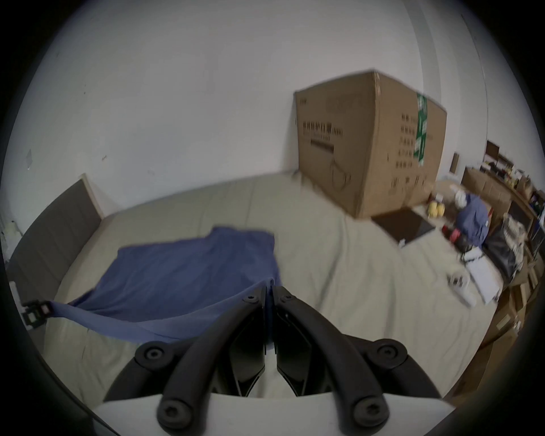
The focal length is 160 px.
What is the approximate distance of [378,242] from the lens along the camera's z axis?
416mm

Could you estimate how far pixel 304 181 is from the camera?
0.805m

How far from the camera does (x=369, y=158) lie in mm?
392

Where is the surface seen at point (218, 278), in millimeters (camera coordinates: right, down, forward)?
(-127, 139, 347)

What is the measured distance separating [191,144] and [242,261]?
734 millimetres

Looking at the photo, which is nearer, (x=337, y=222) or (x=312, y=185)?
(x=337, y=222)

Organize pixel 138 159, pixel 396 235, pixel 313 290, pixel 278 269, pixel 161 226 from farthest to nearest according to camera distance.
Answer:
pixel 138 159, pixel 161 226, pixel 396 235, pixel 278 269, pixel 313 290

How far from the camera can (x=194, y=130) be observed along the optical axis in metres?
0.720

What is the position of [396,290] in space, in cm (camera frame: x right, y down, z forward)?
(29.2, 17.0, 28.0)

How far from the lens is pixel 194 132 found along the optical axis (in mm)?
726

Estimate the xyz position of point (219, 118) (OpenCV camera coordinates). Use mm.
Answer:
(-283, -532, 728)

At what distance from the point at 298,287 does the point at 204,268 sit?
0.759 feet

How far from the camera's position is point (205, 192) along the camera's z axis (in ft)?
2.582

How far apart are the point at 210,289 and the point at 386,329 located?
385 millimetres

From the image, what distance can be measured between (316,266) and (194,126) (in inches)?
34.34

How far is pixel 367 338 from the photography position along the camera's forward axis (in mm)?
213

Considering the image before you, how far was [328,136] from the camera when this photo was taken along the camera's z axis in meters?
0.511

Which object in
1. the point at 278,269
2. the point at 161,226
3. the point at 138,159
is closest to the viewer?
the point at 278,269

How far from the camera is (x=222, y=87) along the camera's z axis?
0.630m

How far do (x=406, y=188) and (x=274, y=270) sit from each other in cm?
60.9

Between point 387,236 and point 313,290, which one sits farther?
point 387,236

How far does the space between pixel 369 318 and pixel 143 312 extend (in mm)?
497

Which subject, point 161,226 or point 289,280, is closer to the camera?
point 289,280
